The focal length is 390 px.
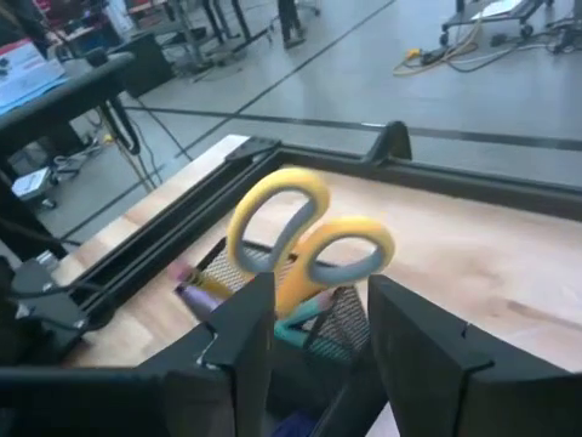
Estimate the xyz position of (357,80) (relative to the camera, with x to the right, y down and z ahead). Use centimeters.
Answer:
(50.4, -105.2, 301.8)

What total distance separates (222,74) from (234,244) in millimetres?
4524

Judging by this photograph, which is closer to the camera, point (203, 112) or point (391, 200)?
point (391, 200)

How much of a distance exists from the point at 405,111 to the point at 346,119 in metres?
0.38

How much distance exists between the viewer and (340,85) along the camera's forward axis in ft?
10.05

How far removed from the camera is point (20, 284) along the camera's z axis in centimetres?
44.5

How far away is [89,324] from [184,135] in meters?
3.12

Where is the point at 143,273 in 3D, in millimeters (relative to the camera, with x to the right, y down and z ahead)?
(-161, 60, 425)

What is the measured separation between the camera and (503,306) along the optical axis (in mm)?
277

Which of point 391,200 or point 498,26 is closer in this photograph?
point 391,200

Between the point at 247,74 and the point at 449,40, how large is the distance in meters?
1.96

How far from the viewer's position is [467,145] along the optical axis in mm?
1960

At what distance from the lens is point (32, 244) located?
74.4 centimetres

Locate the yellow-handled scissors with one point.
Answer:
(297, 283)

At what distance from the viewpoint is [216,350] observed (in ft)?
0.21

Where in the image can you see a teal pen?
(290,329)

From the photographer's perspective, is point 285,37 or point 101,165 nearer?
point 101,165

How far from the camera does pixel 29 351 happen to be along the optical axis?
0.36m

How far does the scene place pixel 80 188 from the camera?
3041 mm
